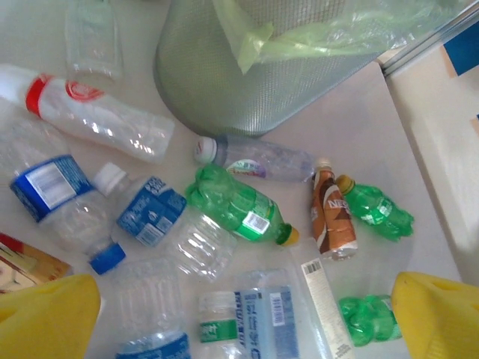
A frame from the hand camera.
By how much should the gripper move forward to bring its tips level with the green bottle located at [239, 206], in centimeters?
Around 22.6 centimeters.
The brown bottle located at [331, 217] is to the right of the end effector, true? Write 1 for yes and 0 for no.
1
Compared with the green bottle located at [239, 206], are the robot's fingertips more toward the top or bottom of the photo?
Bottom.
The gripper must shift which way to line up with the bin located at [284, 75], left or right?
Right.
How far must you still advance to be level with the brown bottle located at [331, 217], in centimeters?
Around 28.8 centimeters.
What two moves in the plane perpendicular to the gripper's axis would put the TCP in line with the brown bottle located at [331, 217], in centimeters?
Right: 12.8 centimeters, down: 16.0 centimeters.
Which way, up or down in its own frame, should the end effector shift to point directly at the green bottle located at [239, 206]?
Down.
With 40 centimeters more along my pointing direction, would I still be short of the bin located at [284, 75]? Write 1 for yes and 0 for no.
0
